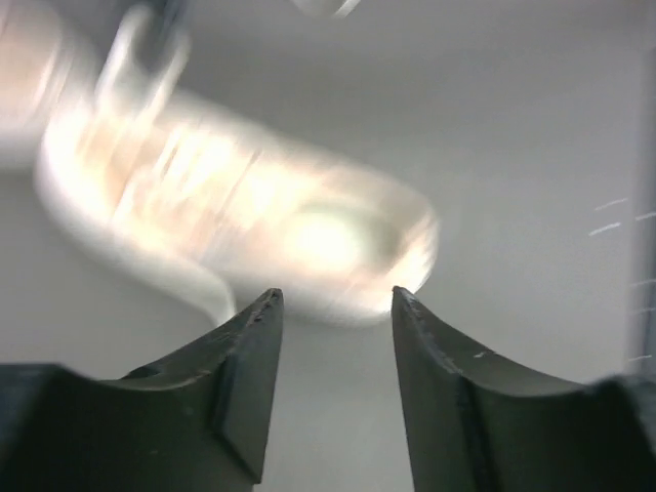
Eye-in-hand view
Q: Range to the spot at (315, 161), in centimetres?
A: 29.0cm
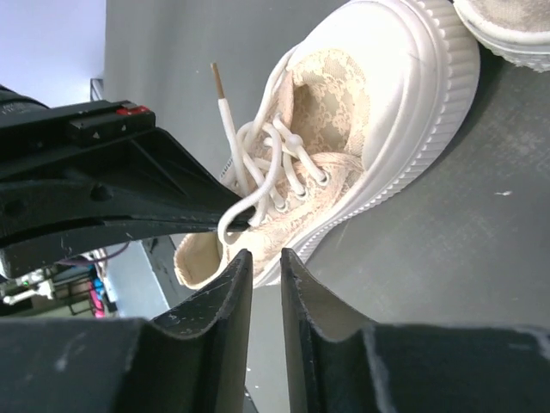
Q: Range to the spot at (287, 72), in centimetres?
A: 19.2cm
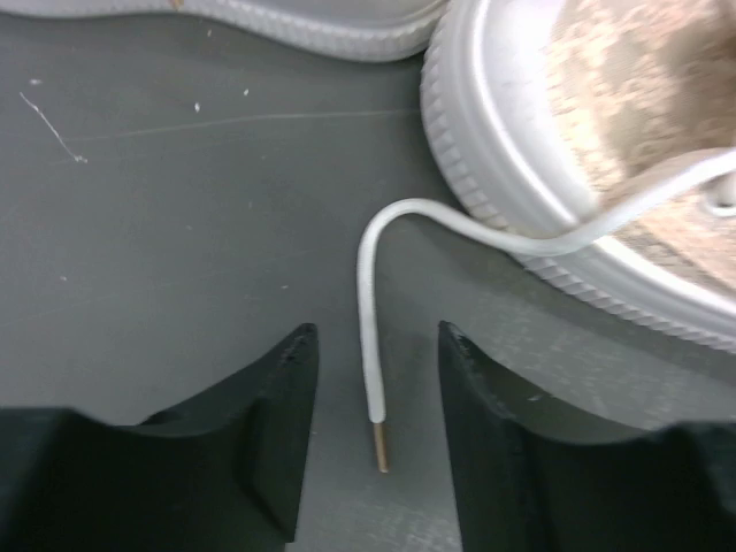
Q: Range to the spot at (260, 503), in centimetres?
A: 8.1cm
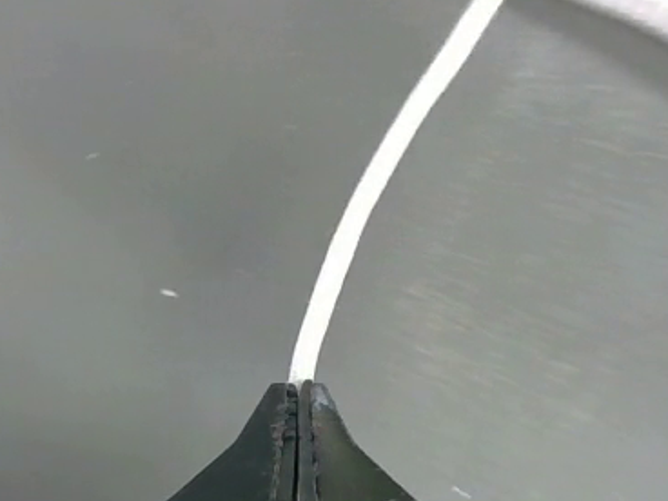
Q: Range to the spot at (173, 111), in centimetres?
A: 23.5cm
